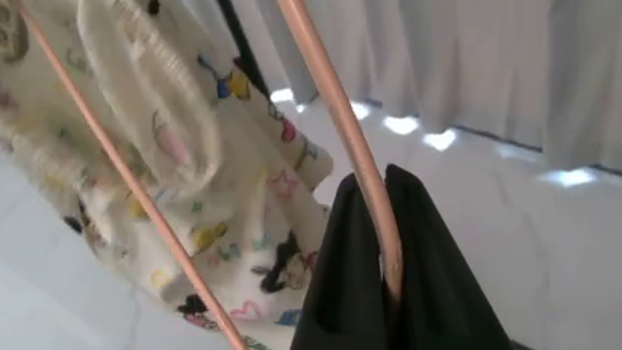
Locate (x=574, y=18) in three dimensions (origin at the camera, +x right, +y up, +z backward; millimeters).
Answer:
(585, 346, -1067)

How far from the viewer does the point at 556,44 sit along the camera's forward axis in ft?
3.658

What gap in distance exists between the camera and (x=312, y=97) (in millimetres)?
1908

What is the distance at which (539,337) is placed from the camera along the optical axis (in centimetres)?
107.3

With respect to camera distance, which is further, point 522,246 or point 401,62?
point 401,62

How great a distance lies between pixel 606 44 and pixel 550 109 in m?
0.208

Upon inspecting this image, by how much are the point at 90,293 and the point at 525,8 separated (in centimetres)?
145.9

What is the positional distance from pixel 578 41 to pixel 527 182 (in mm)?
423

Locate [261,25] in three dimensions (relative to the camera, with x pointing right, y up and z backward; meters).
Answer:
(-0.173, 0.522, -1.744)

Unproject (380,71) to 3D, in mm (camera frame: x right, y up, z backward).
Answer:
(229, 336, -1610)

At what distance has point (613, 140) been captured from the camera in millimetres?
1234

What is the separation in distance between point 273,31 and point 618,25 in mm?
1074

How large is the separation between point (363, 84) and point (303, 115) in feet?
0.879

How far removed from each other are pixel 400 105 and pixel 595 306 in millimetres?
853

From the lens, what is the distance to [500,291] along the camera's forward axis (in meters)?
1.171

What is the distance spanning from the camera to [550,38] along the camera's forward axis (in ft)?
3.622

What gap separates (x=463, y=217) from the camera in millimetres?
1349

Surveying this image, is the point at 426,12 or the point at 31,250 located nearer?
the point at 426,12

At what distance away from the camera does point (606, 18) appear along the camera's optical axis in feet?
3.413

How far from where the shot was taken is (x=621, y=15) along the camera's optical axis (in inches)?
39.97
